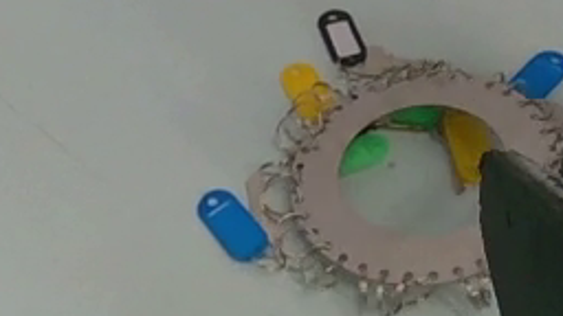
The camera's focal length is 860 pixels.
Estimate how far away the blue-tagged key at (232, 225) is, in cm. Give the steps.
True size: about 4.6 cm
Opposite edges: (206, 193), (259, 258)
Apparent size = sqrt((259 - 206)^2 + (258 - 193)^2) = 84 px
Distance = focal length * true size / apparent size = 860 * 4.6 / 84 = 47.1 cm
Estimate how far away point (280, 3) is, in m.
0.561
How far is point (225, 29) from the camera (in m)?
0.547
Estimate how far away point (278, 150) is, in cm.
48.5
